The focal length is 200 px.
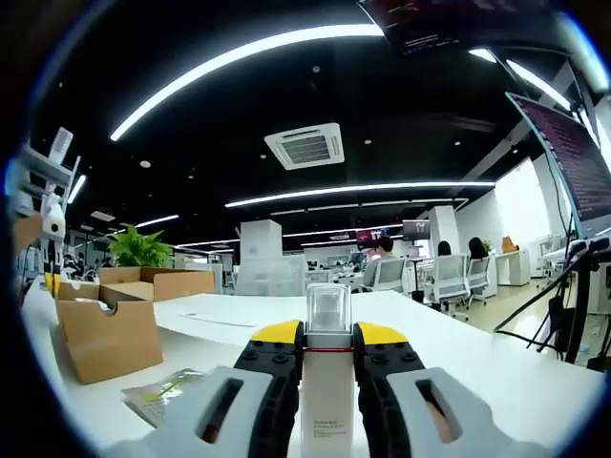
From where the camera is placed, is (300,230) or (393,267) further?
(300,230)

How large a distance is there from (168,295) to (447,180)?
4.898m

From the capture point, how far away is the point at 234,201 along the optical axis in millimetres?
4133

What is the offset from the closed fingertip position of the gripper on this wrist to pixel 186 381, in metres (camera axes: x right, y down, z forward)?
(-0.165, 0.114, 0.014)

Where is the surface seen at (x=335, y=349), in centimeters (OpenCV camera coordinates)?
(0.8, 6.7, 10.1)

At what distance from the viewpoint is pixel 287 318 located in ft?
1.707

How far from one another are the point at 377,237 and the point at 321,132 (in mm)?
1998

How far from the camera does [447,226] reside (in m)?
4.906

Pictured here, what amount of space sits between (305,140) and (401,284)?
2.146m

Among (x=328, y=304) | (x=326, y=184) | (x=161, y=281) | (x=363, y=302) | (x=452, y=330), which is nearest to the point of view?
(x=328, y=304)

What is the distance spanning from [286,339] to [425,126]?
10.308 feet

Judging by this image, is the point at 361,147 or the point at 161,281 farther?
the point at 361,147

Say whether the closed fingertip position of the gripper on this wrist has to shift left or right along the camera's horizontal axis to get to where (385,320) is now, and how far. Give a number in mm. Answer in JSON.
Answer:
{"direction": "right", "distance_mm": 137}

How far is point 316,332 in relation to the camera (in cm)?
10.4

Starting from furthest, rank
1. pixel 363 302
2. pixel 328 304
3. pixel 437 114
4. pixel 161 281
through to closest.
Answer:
pixel 437 114, pixel 363 302, pixel 161 281, pixel 328 304

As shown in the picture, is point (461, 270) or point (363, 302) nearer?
point (363, 302)

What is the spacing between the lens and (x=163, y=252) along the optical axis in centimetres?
72.6

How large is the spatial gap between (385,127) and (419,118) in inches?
20.59

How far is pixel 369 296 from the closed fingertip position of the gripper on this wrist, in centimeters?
73.9

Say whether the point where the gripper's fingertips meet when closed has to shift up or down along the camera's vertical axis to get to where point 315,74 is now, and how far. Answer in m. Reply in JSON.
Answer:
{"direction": "up", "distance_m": 1.699}

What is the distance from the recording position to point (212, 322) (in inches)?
16.85

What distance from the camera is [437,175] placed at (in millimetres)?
3659

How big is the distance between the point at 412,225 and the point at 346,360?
3.539 m

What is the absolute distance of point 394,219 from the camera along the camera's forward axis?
534.5cm

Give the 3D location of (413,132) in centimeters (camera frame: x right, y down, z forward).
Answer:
(135.9, -148.2, 246.2)

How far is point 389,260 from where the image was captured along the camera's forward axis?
225.2 centimetres

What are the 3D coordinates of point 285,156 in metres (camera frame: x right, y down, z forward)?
(-0.502, -1.084, 2.695)
